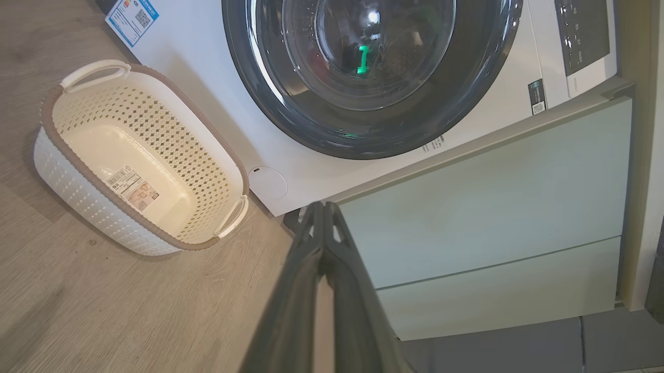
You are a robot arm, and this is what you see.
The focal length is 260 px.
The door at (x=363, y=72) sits 50.3 centimetres from the camera.
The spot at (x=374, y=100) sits 51.3 centimetres from the camera.
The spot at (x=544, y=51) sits 41.2 centimetres from the camera.
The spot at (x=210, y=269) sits 55.9 centimetres from the camera.
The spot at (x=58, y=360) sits 31.1 centimetres from the camera.
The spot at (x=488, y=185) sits 59.2 centimetres from the camera.
